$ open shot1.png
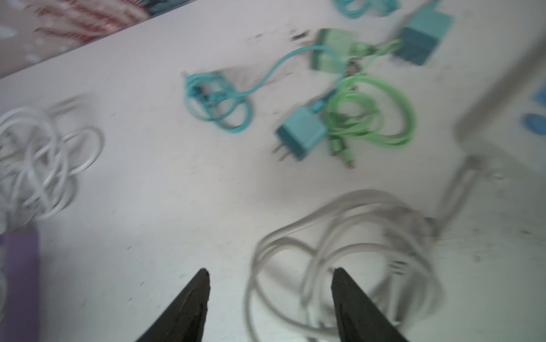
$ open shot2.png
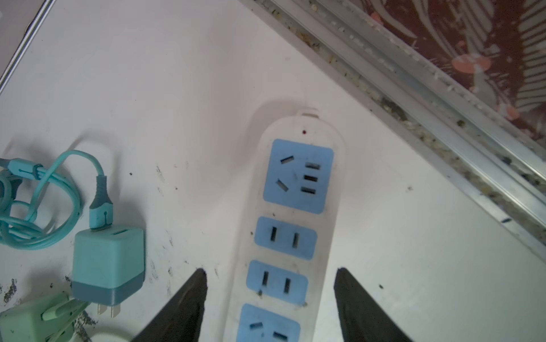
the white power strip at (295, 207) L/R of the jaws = right
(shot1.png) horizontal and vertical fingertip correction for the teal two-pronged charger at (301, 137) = right 3.5 cm; up 2.1 cm
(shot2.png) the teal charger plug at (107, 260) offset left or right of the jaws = left 11.4 cm
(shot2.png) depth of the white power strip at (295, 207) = 10.6 cm
